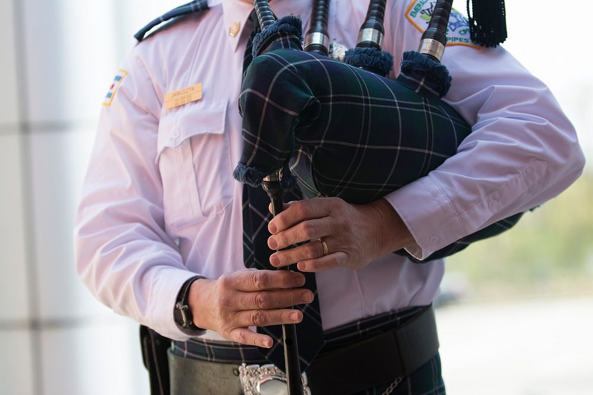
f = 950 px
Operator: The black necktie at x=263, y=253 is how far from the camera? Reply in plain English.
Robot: Around 1.50 m.
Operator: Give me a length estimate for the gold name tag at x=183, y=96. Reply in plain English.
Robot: Roughly 0.07 m at its longest.
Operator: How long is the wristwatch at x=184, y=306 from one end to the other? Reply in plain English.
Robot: It measures roughly 0.08 m.
